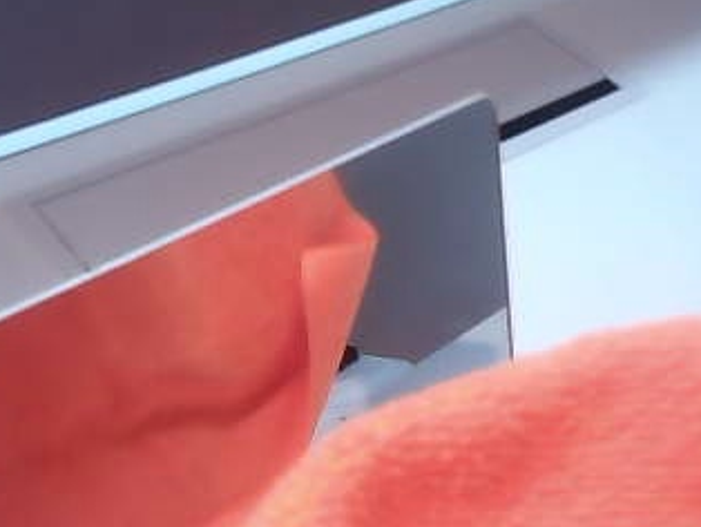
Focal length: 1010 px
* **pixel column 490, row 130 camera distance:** 26.2 cm
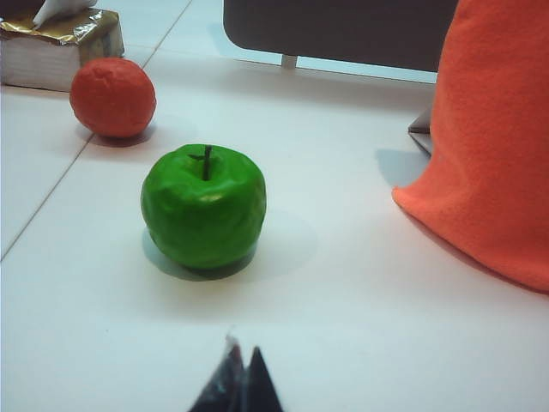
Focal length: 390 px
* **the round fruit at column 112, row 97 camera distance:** 34.1 cm
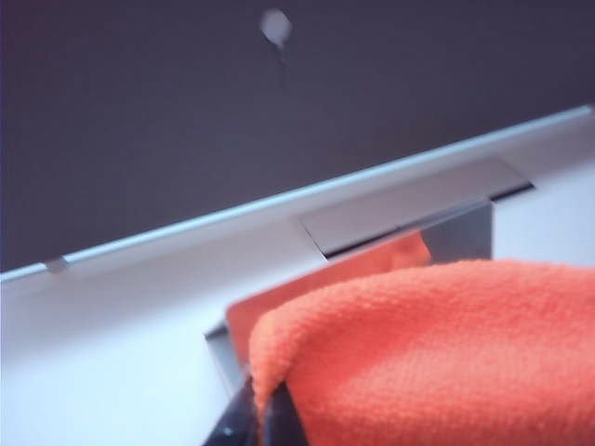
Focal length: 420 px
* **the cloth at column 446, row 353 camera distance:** 11.5 cm
